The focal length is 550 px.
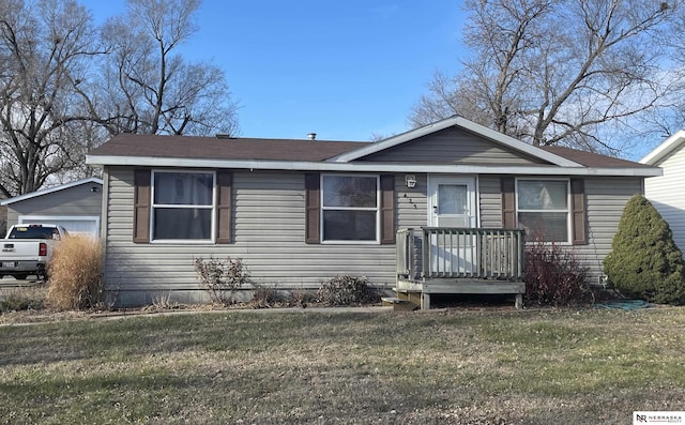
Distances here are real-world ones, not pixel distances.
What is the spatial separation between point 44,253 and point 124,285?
487cm

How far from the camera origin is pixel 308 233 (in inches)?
407

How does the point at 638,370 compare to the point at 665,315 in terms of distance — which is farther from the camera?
the point at 665,315

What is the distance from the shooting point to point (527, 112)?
2561 centimetres

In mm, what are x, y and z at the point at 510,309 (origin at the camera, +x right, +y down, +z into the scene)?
(2756, 1602, 9016)

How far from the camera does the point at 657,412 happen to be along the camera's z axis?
4254 mm

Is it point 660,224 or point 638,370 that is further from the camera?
point 660,224

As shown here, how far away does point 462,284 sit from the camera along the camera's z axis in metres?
9.10

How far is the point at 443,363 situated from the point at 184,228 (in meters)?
5.95

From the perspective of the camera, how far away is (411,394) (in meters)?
4.79

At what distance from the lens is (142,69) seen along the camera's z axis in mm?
33094

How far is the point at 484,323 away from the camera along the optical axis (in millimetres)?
7953

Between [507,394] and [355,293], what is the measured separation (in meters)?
5.32

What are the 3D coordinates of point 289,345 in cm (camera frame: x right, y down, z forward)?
(-66, 165, 683)

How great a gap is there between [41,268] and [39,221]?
6234 mm

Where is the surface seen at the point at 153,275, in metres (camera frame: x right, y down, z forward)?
(-3.41, 1.14, 9.89)

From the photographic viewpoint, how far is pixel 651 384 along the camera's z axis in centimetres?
498

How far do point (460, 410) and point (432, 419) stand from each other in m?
0.32

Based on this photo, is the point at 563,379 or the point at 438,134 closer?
the point at 563,379

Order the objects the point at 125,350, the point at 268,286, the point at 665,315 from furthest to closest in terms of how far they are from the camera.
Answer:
the point at 268,286 > the point at 665,315 > the point at 125,350

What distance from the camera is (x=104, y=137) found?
31484mm

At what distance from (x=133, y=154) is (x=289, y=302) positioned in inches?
150

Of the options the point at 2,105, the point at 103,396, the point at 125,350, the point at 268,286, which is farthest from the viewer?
the point at 2,105
